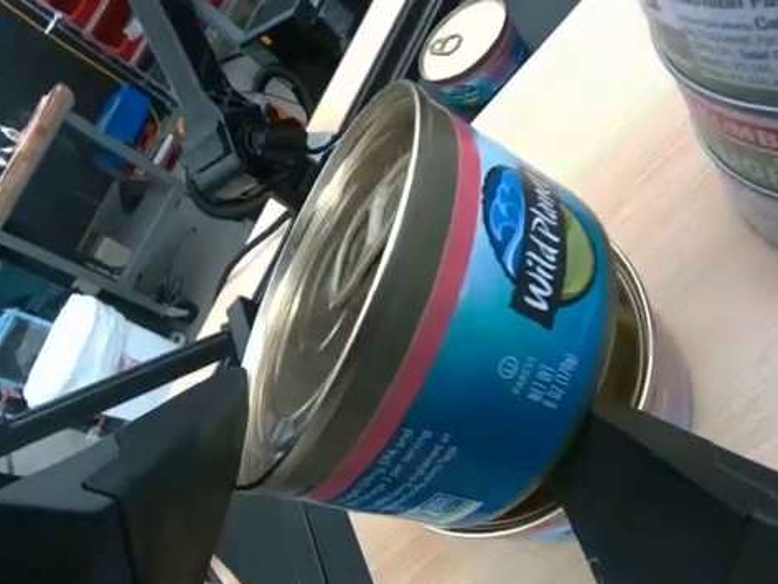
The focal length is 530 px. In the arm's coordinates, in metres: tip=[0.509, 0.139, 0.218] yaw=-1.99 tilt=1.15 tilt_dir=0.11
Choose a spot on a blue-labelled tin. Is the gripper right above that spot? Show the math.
Blue-labelled tin: at (460, 314)
Spot straight below the gripper: (575, 453)
Error right in the picture ~ 0.029 m, after correcting for the viewing angle (in raw pixels, the point is left of the landing spot)
Error up in the picture ~ -0.001 m
Picture right, in the arm's axes = (cos(yaw), sin(yaw)) = (cos(-1.99), sin(-1.99)) = (-0.407, -0.913)
Picture up, in the arm's axes = (-sin(yaw), cos(yaw)) = (0.913, -0.407)
Move = error right * picture right + error up * picture up = 0.029 * (-0.407, -0.913) + (-0.001) * (0.913, -0.407) = (-0.013, -0.026) m
Goal = tip + move = (0.509, 0.139) + (-0.013, -0.026) = (0.496, 0.113) m
Length of the move = sqrt((-0.013)**2 + (-0.026)**2) = 0.029 m
Lined up (within 0.02 m)? 0.029 >= 0.02, so no
